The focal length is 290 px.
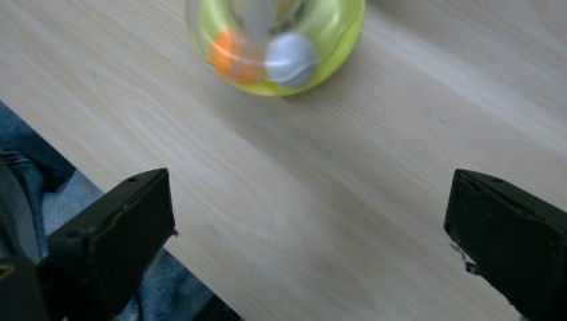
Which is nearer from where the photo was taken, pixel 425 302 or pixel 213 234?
pixel 425 302

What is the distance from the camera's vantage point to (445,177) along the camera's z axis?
16.2 cm

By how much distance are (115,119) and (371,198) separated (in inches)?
7.29

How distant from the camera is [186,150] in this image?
197 millimetres

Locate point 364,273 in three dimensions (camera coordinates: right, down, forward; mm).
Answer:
(48, 67, 171)

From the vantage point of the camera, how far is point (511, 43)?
15.7 cm

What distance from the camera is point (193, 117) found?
0.645 feet

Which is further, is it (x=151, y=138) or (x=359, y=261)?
(x=151, y=138)

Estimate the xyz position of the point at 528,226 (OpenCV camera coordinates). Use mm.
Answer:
(54, 15, 63)

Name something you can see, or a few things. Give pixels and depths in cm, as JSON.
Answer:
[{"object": "toy", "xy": [274, 40], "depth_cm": 13.0}]

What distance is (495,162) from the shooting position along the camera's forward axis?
6.19 inches

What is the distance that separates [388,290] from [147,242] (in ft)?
0.47

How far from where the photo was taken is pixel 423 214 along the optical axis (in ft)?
0.54

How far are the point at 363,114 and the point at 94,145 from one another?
19.2 centimetres

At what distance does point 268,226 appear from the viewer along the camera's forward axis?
18.4 centimetres

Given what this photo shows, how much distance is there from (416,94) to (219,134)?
0.12m

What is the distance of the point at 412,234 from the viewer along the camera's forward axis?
0.543 feet

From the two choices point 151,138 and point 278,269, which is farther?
point 151,138
